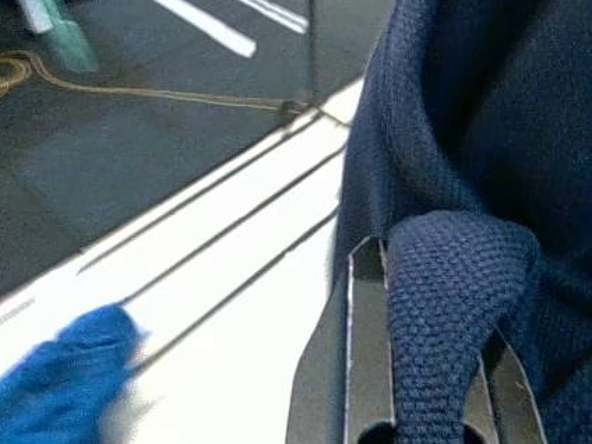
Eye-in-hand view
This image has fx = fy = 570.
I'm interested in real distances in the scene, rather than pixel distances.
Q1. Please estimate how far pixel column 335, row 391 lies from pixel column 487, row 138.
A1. I'd say 0.051 meters.

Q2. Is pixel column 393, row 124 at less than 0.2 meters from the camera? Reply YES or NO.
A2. YES

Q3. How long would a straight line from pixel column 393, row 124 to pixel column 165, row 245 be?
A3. Around 1.005 meters.

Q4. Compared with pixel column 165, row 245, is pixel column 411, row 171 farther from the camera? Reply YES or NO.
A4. NO

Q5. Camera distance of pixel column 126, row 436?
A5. 0.859 meters, roughly.

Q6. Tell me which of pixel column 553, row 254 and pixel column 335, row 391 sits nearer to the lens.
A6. Pixel column 335, row 391 is closer.

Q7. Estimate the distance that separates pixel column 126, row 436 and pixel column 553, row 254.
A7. The distance is about 0.868 meters.

